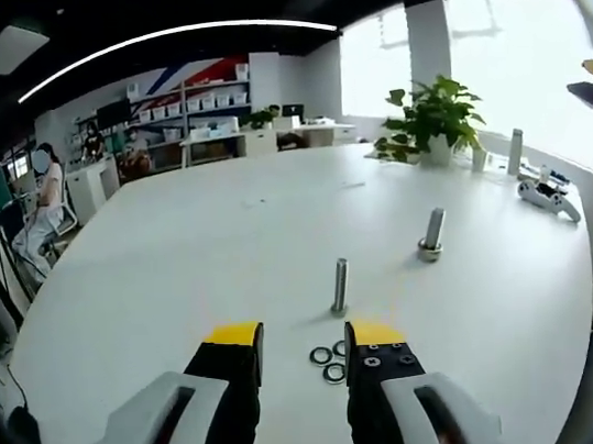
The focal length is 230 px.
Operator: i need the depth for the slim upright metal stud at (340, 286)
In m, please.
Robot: 0.2 m
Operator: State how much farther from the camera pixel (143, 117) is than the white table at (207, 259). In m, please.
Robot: 3.5 m
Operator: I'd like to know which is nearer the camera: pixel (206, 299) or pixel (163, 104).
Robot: Pixel (206, 299)
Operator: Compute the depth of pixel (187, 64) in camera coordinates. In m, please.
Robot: 3.9 m
